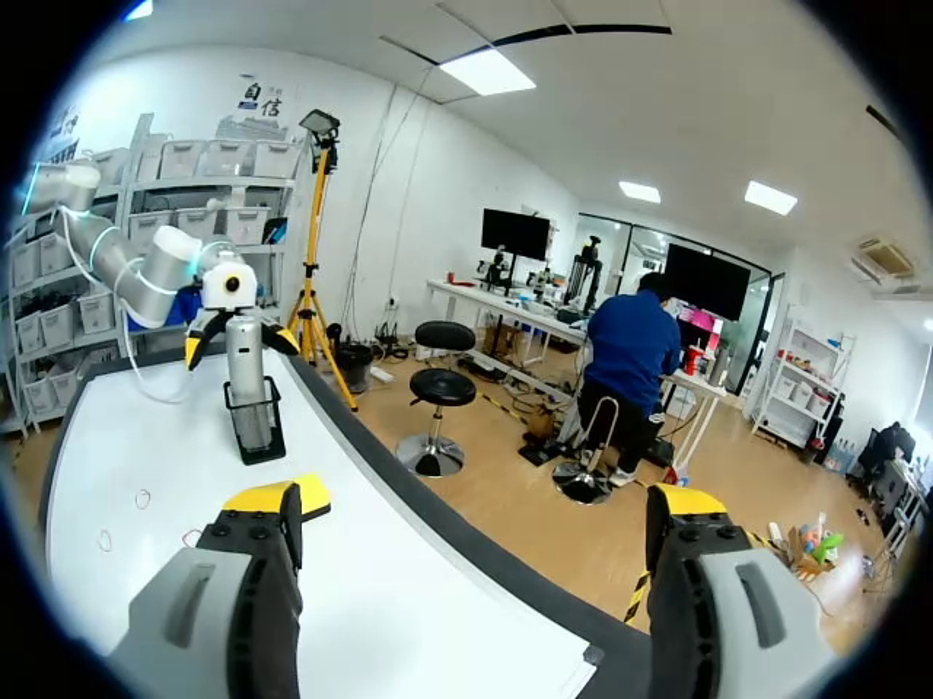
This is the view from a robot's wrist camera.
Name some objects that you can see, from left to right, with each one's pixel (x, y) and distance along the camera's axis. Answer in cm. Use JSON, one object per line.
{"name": "white plastic storage bin", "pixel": [245, 226], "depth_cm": 133.9}
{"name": "white plastic storage bin", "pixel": [273, 159], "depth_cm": 127.5}
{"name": "yellow tripod", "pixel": [306, 321], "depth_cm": 176.2}
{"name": "black round stool", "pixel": [430, 455], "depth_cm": 157.7}
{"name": "black computer monitor", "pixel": [521, 235], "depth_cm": 237.0}

